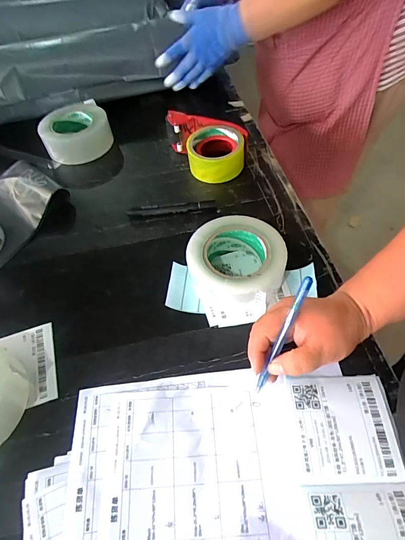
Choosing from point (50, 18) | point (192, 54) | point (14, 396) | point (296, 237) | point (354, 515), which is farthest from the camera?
point (50, 18)

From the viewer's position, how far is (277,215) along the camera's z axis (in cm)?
53.2

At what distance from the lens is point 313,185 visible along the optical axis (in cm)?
95.9

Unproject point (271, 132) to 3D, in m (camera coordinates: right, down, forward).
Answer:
(0.201, -0.399, 1.001)

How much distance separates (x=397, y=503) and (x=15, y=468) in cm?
36.8

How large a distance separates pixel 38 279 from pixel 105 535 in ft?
1.052

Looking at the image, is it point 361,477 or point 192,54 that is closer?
point 361,477

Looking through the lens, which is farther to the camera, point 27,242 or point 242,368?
point 27,242

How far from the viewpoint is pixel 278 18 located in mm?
621

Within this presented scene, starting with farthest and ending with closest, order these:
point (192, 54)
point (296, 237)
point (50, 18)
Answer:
point (50, 18), point (192, 54), point (296, 237)

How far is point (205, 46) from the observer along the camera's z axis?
66.9cm

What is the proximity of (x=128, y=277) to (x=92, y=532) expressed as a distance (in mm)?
279

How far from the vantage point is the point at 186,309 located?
0.443 m

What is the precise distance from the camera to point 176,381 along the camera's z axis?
1.269 feet

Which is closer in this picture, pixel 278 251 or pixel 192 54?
pixel 278 251

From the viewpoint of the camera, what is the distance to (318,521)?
304 mm

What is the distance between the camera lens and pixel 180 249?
498mm

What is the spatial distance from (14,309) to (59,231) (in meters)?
0.139

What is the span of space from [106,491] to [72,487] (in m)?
0.034

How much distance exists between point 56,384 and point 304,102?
0.757m

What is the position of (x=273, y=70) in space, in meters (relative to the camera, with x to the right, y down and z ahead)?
(0.168, -0.473, 0.818)

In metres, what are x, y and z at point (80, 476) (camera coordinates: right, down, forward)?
(-0.120, 0.202, 0.338)

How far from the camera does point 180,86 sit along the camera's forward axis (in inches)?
29.28
